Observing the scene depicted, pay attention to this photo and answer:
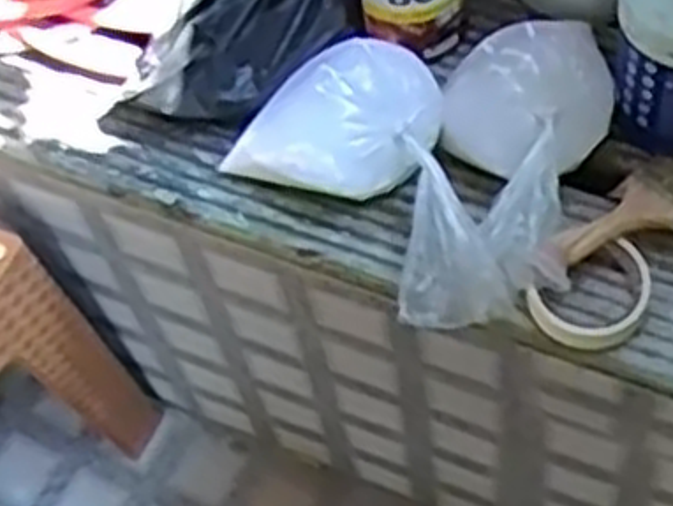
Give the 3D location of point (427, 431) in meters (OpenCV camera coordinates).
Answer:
(0.091, 0.176, 1.237)

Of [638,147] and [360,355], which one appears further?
[360,355]

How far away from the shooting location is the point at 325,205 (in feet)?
3.40

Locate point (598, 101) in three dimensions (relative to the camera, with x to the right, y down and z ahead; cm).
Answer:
(20.9, -12.1, 96.5)

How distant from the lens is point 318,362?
1.21 meters

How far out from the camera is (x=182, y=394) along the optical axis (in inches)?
57.57

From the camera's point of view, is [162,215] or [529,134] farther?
[162,215]

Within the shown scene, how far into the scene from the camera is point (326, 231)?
102.6cm

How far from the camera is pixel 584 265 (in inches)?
37.59

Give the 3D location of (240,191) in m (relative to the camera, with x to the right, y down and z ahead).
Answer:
(-0.080, -0.052, 1.040)

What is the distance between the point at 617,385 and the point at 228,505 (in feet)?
2.20

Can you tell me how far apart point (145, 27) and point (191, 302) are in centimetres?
26.8

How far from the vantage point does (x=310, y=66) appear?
1.01 m

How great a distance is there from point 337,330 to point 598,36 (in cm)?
34.9

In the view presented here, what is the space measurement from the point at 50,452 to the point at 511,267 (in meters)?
0.82

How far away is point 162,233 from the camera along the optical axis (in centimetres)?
109.3

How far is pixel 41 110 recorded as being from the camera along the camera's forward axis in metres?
1.12

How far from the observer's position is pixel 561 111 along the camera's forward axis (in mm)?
941

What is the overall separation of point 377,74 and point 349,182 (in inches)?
3.64

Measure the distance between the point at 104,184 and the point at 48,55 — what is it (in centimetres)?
13.9
